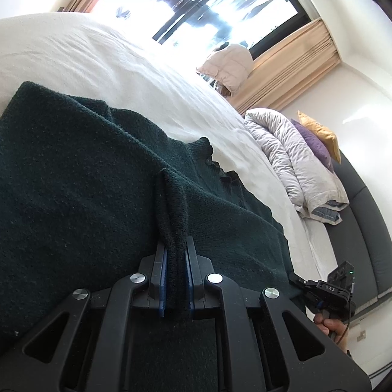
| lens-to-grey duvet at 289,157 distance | 44.3 inches |
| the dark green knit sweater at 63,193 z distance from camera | 3.6 inches |
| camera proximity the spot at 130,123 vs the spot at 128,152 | the spot at 128,152 |
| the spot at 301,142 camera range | 42.1 inches |
